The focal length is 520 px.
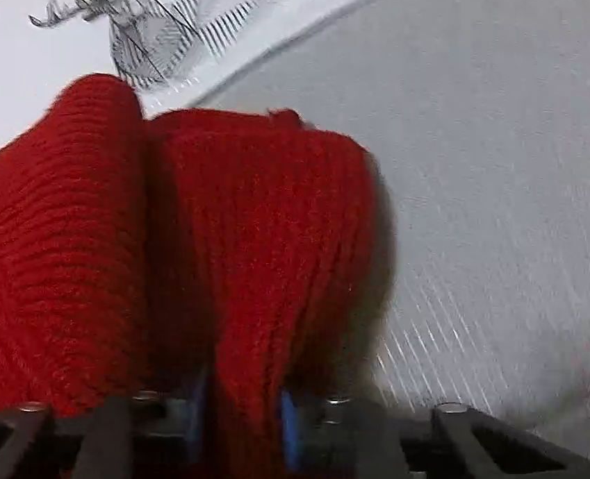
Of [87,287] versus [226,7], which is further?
[226,7]

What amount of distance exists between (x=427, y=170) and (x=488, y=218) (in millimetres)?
31

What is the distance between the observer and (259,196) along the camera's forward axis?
15.6 centimetres

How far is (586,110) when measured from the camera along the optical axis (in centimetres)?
17.7

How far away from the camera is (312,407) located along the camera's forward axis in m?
0.104

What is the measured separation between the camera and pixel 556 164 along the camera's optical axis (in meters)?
0.176

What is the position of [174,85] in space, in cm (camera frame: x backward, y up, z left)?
(-26.5, 8.3, 6.3)

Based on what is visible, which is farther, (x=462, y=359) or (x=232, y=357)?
(x=462, y=359)

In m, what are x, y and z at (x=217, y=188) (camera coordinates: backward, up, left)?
(-0.156, 0.015, 0.023)

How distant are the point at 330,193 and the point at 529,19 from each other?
0.131 meters

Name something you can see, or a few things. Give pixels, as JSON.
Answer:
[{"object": "garment", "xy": [108, 258]}]

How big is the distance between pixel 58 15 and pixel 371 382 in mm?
352

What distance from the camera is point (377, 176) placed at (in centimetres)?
20.3

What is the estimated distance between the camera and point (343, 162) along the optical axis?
0.165m

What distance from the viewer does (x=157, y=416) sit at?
0.097 metres

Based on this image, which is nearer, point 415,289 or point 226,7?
point 415,289

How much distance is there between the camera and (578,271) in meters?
0.161

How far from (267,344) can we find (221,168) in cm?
5.7
